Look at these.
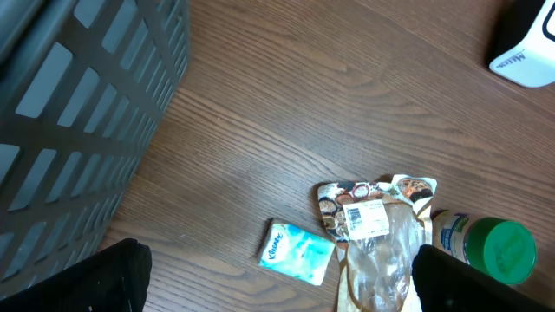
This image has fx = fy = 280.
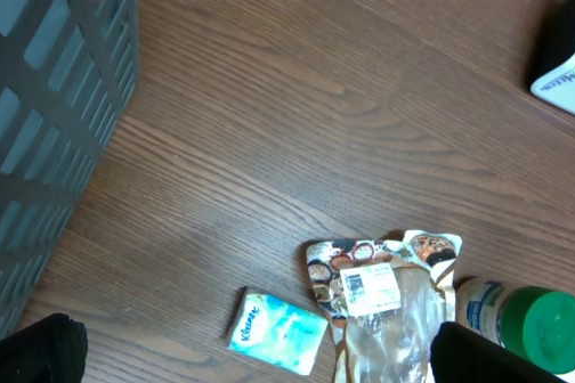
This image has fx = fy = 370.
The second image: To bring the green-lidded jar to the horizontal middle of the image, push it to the left.
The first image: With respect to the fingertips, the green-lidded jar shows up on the right side of the frame.
